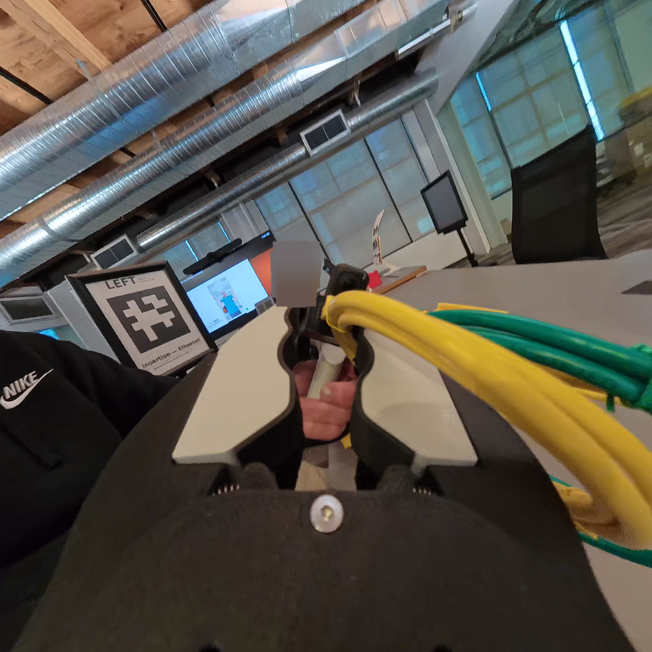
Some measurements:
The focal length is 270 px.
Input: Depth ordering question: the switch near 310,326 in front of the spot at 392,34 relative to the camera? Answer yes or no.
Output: yes
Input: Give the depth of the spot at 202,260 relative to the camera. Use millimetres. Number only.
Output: 3608
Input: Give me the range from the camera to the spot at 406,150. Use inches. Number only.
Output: 191.7
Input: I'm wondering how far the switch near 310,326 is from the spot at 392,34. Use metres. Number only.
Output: 3.904
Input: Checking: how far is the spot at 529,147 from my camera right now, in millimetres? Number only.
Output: 4722
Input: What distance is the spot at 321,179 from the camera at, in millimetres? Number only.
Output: 4982
